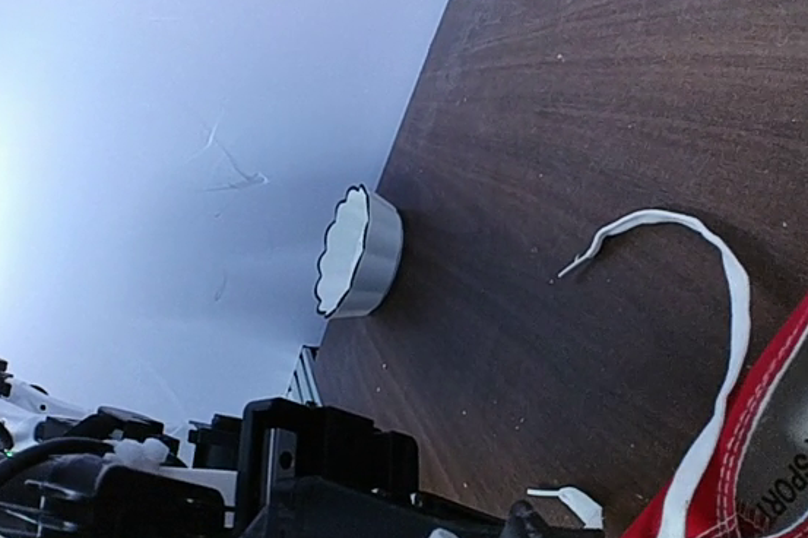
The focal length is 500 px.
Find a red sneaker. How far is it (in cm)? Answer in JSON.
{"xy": [785, 502], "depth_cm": 10.7}
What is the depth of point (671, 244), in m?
0.198
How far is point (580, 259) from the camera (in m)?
0.252
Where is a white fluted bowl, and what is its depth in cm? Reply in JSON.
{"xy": [367, 282], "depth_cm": 45.9}
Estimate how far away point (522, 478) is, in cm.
24.6
